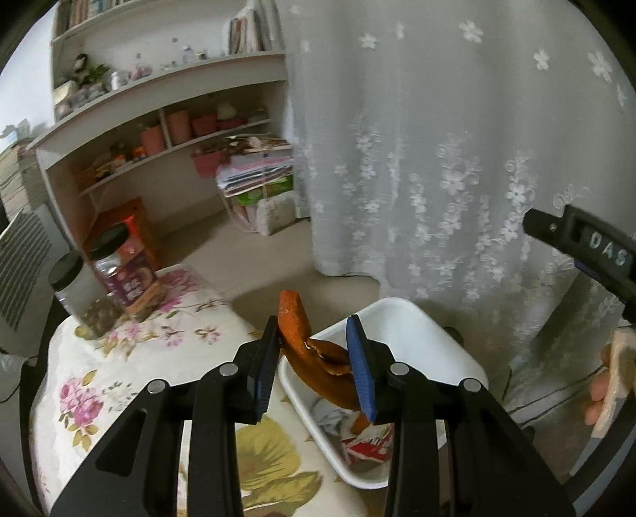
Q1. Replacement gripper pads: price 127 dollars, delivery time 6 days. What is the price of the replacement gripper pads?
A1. The replacement gripper pads cost 127 dollars.

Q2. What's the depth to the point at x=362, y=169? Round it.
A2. I'd say 54 centimetres.

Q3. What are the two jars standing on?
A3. A flower-patterned tabletop

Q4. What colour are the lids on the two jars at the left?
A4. The lids on the jars are black.

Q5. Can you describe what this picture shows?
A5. A black two-fingered gripper holds a curled orange-brown piece that looks like peel above a white plastic bin, with a flower-patterned table, shelves and a pale curtain around it.

